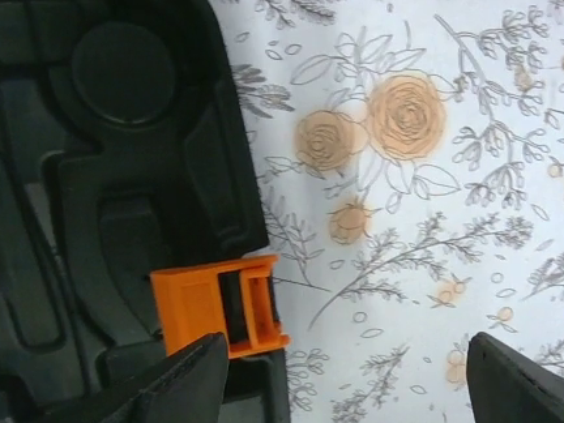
> Side offset from my fingertips to the tool case at column 89, row 169?
A. right: 3.8 in
B. left: 3.8 in
B
> From the fingertips, how far forward (along the gripper axis) is the tool case at column 89, row 169?
A. 4.3 in
B. 1.9 in
C. 2.9 in
C
